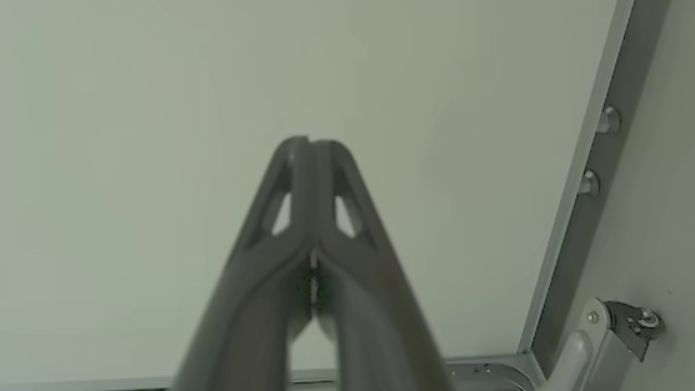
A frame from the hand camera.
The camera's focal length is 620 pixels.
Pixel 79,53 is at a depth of 0.61 metres.
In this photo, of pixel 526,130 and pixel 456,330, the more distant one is pixel 456,330.
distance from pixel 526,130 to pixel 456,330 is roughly 0.34 metres
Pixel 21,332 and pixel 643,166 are 0.84 metres apart.
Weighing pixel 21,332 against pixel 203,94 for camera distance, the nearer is pixel 203,94.
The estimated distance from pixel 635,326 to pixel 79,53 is 0.70 metres.
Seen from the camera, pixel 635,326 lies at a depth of 0.76 metres.
